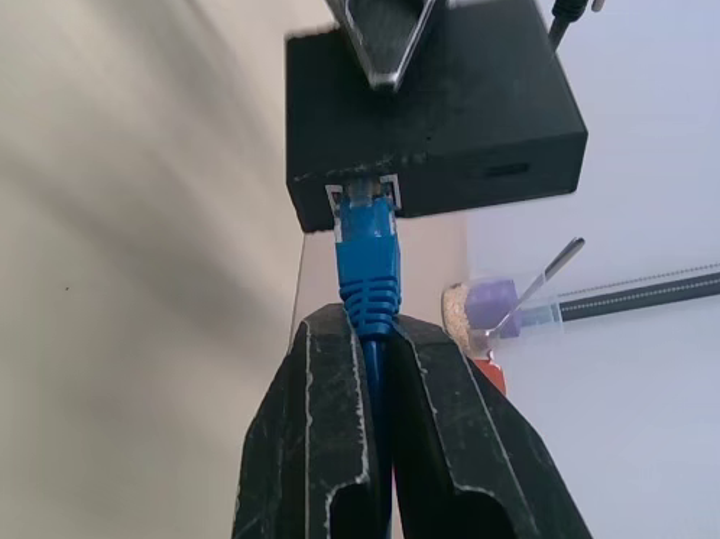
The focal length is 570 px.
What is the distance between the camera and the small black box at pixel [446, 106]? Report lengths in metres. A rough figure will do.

0.12 m or so.

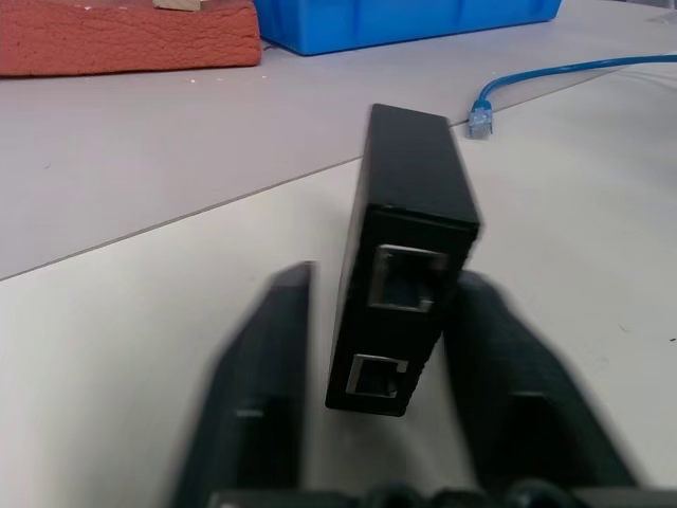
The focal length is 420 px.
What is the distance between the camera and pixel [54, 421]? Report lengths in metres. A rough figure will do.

0.10 m or so.

